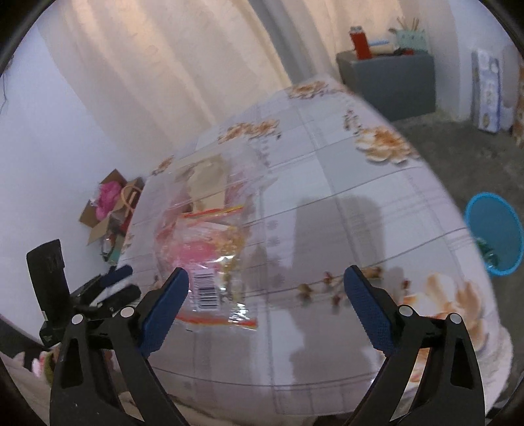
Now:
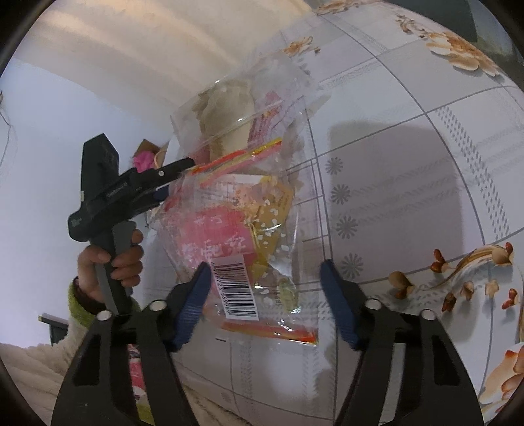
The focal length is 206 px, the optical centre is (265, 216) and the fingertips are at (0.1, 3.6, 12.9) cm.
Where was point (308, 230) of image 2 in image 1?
[252, 261]
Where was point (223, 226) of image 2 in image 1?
[202, 251]
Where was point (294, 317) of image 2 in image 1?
[242, 311]
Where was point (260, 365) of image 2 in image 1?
[217, 348]
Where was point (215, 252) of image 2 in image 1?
[195, 266]
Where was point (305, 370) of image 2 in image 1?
[248, 349]
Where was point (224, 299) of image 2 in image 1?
[197, 297]
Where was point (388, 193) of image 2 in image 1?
[302, 241]
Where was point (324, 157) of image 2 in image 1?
[266, 219]
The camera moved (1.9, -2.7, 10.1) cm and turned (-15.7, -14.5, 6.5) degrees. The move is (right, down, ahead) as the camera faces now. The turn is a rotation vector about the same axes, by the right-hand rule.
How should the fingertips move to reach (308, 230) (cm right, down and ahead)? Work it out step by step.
In image 1: (252, 261)
Lens distortion: small
Corrected for the turn = (252, 261) rotated by (15.7, 14.5, -6.5) degrees = (307, 202)
Shift in y = 202 − 230 = -28 px
Pixels from centre = 202 − 216 = -14 px
Depth = (focal length × move down − pixels from centre × move ahead) / shift = (206 × (-2.7) − (-14) × 10.1) / (-28) = (-556.2 − (-141.4)) / (-28) = -414.8 / (-28) = 14.8 cm
Right of the camera = (x − centre x) × depth / focal length = (308 − 265) × 14.8 / 206 = 3.1 cm
Down from the camera = (y − centre y) × depth / focal length = (230 − 216) × 14.8 / 206 = 1.0 cm
From the fingertips = (right, down, depth) − fingertips = (3.1, 1.0, 14.8) − (0.1, 3.6, 12.9) = (3.0, -2.6, 1.9) cm
Would the fingertips close on that exact spot? no
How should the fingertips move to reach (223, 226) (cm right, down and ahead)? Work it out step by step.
In image 1: (202, 251)
Lens distortion: too large to triangulate
Depth ≈ 14.8 cm
Right of the camera = (x − centre x) × depth / focal length = (223 − 265) × 14.8 / 206 = -3.0 cm
Down from the camera = (y − centre y) × depth / focal length = (226 − 216) × 14.8 / 206 = 0.7 cm
From the fingertips = (right, down, depth) − fingertips = (-3.0, 0.7, 14.8) − (0.1, 3.6, 12.9) = (-3.1, -2.9, 1.9) cm
Would the fingertips close on that exact spot? no
